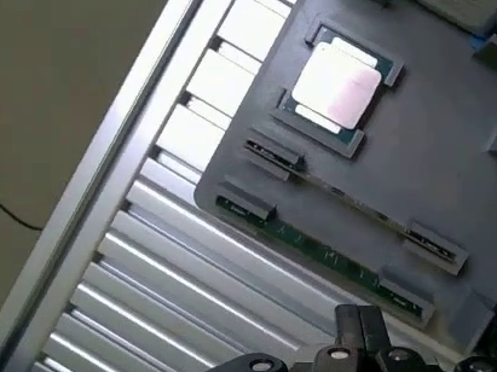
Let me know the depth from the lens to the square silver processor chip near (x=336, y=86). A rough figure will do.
It's 11 in away.
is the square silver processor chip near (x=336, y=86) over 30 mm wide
Yes.
